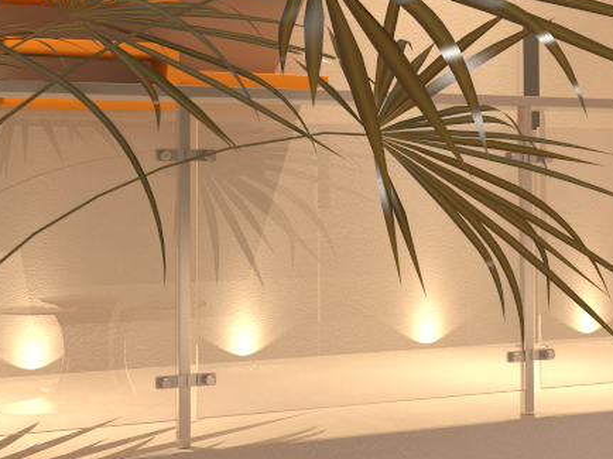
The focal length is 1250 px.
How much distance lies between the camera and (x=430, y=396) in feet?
11.1

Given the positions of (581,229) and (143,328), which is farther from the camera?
(581,229)

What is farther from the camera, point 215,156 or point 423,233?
point 423,233

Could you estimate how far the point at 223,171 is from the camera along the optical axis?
3154 mm

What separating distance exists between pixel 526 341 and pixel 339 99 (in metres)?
1.12

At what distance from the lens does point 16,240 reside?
2967 mm

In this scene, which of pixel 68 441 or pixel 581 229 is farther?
pixel 581 229

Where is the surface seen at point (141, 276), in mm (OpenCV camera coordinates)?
(-398, 111, 3083)

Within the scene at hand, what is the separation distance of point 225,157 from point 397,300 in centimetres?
61

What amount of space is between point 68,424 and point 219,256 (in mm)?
536

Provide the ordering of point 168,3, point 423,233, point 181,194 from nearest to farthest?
point 168,3, point 181,194, point 423,233

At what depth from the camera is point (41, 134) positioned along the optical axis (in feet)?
9.78

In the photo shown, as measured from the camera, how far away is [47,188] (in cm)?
299

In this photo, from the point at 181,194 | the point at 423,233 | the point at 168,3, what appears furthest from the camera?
the point at 423,233

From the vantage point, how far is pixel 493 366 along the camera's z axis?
347 cm

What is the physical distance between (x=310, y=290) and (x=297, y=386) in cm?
25

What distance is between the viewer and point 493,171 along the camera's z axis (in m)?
3.45

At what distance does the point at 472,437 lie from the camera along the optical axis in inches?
134

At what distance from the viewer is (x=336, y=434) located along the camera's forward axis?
130 inches

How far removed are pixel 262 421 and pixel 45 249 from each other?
856 mm

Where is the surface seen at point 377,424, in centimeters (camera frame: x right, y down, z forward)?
(19, 53, 344)

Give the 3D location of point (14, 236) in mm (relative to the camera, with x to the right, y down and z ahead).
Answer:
(-678, 14, 2967)

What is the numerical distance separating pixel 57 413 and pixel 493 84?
8.77ft
